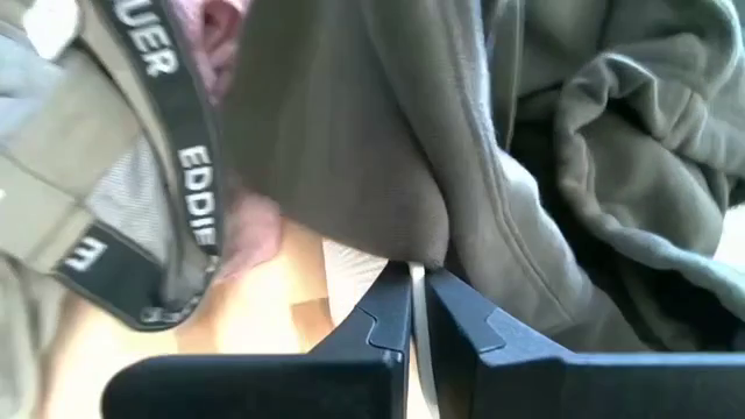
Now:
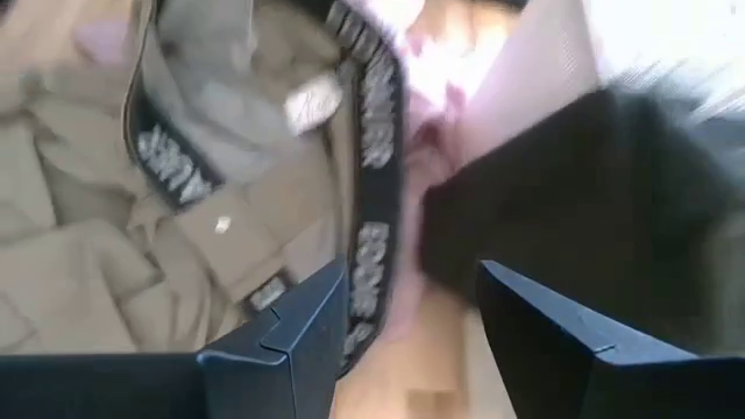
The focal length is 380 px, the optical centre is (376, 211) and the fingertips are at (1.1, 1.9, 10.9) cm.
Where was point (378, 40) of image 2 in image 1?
out of view
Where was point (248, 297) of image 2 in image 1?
[59, 264]
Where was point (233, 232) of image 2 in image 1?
[11, 198]
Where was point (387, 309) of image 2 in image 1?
[229, 233]
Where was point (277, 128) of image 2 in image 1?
[24, 57]
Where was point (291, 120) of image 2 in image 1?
[38, 42]
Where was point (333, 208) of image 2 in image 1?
[140, 133]
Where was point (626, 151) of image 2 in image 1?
out of view
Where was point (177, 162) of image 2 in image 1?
out of view
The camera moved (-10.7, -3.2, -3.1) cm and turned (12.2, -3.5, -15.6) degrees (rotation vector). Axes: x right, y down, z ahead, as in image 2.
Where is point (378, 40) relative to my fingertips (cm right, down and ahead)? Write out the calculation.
In image 1: out of view, so can't triangulate
Depth by eye ≈ 31.3 cm
Right of the camera = (x - centre x) × depth / focal length = (378 - 376) × 31.3 / 380 = 0.2 cm
Down from the camera = (y - centre y) × depth / focal length = (40 - 211) × 31.3 / 380 = -14.1 cm
From the fingertips = (right, down, depth) - fingertips = (0.2, -14.1, 31.3) - (1.1, 1.9, 10.9) = (-0.9, -16.0, 20.4) cm
Between the fingers? no
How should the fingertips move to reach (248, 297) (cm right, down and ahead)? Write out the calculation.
In image 1: (59, 264)
Lens distortion: small
Corrected for the turn = (59, 264) rotated by (-12.2, 3.5, 15.6) degrees = (75, 260)
Disparity in x = 75 - 248 = -173 px
Pixels from centre = 75 - 376 = -301 px
Depth = (focal length × move right - pixels from centre × move ahead) / disparity = (380 × (-10.7) - (-301) × (-3.1)) / (-173) = (-4066 - 933.1) / (-173) = -4999.1 / (-173) = 28.9 cm
Right of the camera = (x - centre x) × depth / focal length = (248 - 376) × 28.9 / 380 = -9.7 cm
Down from the camera = (y - centre y) × depth / focal length = (297 - 211) × 28.9 / 380 = 6.5 cm
From the fingertips = (right, down, depth) - fingertips = (-9.7, 6.5, 28.9) - (1.1, 1.9, 10.9) = (-10.8, 4.6, 18.0) cm
Between the fingers? no
